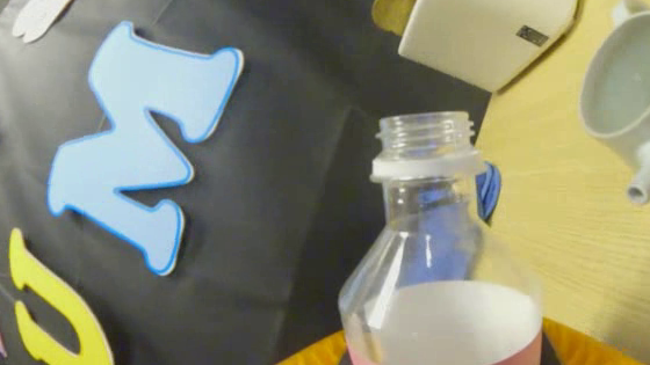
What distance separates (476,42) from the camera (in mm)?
397

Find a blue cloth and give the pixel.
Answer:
(488,189)

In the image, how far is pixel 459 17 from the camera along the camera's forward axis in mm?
363

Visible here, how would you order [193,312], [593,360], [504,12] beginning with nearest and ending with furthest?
[593,360]
[504,12]
[193,312]

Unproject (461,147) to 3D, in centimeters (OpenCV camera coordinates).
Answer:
(3.9, -1.1, 10.1)

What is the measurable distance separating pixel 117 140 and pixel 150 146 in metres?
0.073

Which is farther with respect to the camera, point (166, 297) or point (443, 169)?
point (166, 297)

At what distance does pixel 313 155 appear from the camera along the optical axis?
554 mm

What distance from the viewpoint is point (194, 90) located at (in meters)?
0.557

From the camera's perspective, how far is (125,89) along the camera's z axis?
1.852 ft

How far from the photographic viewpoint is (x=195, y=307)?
54.7cm

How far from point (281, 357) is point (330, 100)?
1.539 feet

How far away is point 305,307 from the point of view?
54.4 cm

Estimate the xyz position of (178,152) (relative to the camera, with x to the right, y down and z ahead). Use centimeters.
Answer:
(-23.5, -4.9, 55.3)

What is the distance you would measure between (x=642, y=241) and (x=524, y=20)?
298mm

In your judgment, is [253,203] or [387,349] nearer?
[387,349]

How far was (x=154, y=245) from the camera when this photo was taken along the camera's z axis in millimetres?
550

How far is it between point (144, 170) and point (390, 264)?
21.67 inches
